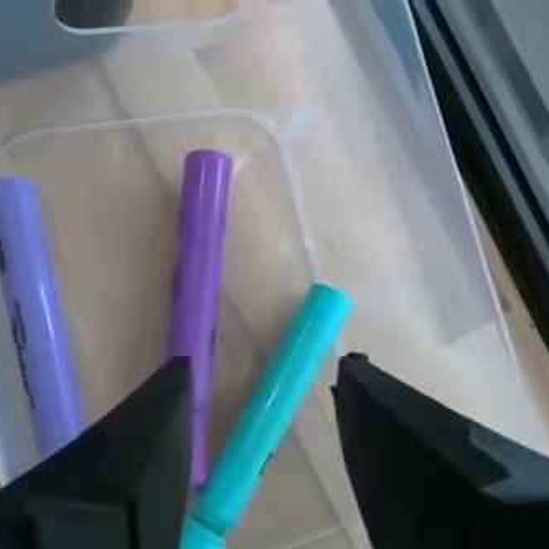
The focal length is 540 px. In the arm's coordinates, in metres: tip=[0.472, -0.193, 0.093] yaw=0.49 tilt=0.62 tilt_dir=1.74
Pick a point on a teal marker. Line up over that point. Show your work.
Teal marker: pixel (266, 409)
Where the gripper would land: (193, 403)
Offset right in the image ≈ 0.024 m
Offset up in the image ≈ -0.002 m
Image right, in the arm's axes = (cos(yaw), sin(yaw)) = (cos(0.49), sin(0.49)) = (0.882, 0.471)
Image up, in the arm's axes = (-sin(yaw), cos(yaw)) = (-0.471, 0.882)
Move = offset right × image right + offset up × image up = 0.024 × (0.882, 0.471) + (-0.002) × (-0.471, 0.882) = (0.022, 0.010) m
Goal = tip + move = (0.472, -0.193) + (0.022, 0.010) = (0.494, -0.183) m
Length of the move = √(0.022² + 0.010²) = 0.024 m
Lined up already (within 0.02 m)? 0.024 ≥ 0.02, so no
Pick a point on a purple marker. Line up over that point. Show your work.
Purple marker: pixel (198, 282)
Where the gripper would land: (193, 403)
Offset right in the image ≈ -0.002 m
Offset up in the image ≈ 0.042 m
Image right, in the arm's axes = (cos(yaw), sin(yaw)) = (cos(0.49), sin(0.49)) = (0.882, 0.471)
Image up, in the arm's axes = (-sin(yaw), cos(yaw)) = (-0.471, 0.882)
Move = offset right × image right + offset up × image up = -0.002 × (0.882, 0.471) + 0.042 × (-0.471, 0.882) = (-0.022, 0.036) m
Goal = tip + move = (0.472, -0.193) + (-0.022, 0.036) = (0.450, -0.157) m
Length of the move = √((-0.022)² + 0.036²) = 0.042 m
Lined up already (within 0.02 m)? 0.042 ≥ 0.02, so no
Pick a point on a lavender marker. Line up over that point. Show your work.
Lavender marker: pixel (28, 322)
Where the gripper would land: (193, 403)
Offset right in the image ≈ -0.060 m
Offset up in the image ≈ 0.026 m
Image right, in the arm's axes = (cos(yaw), sin(yaw)) = (cos(0.49), sin(0.49)) = (0.882, 0.471)
Image up, in the arm's axes = (-sin(yaw), cos(yaw)) = (-0.471, 0.882)
Move = offset right × image right + offset up × image up = -0.060 × (0.882, 0.471) + 0.026 × (-0.471, 0.882) = (-0.065, -0.005) m
Goal = tip + move = (0.472, -0.193) + (-0.065, -0.005) = (0.407, -0.198) m
Length of the move = √((-0.065)² + (-0.005)²) = 0.065 m
Lined up already (within 0.02 m)? 0.065 ≥ 0.02, so no
